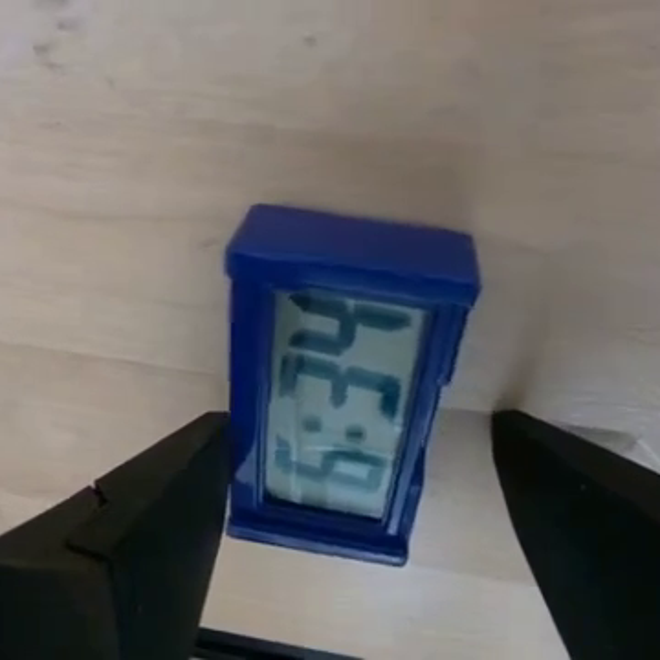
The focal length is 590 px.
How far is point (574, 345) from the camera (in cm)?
9.1
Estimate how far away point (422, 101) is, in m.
0.07
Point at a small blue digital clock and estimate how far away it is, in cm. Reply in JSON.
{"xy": [354, 286], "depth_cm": 7.9}
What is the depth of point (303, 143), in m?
0.08
